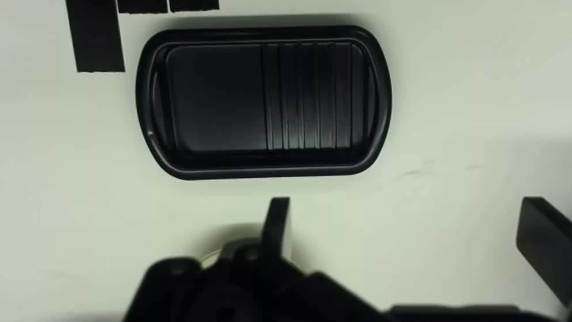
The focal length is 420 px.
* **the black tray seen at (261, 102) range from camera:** 447 mm
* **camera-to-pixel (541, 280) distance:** 504 mm
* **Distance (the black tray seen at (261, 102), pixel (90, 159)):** 203 mm
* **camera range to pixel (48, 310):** 552 mm
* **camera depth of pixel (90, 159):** 487 mm
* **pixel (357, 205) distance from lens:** 485 mm
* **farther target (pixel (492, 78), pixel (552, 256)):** pixel (492, 78)
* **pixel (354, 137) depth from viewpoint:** 451 mm
